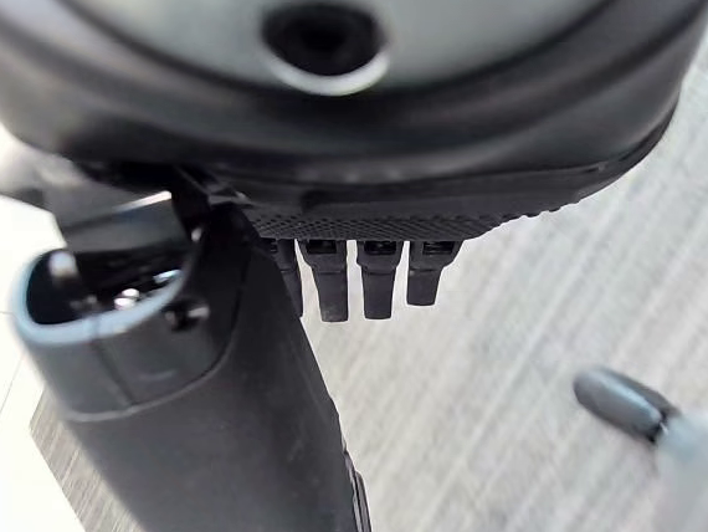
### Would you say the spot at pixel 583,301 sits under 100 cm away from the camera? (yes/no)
yes

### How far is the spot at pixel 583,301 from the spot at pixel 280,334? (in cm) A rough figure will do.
roughly 61 cm

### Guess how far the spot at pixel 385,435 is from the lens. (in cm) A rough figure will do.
Depth: 70 cm.

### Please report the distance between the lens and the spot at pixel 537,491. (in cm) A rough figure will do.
The spot at pixel 537,491 sits about 56 cm away.

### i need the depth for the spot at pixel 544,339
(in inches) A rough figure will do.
Roughly 23 in.

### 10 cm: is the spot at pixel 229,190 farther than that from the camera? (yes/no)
no

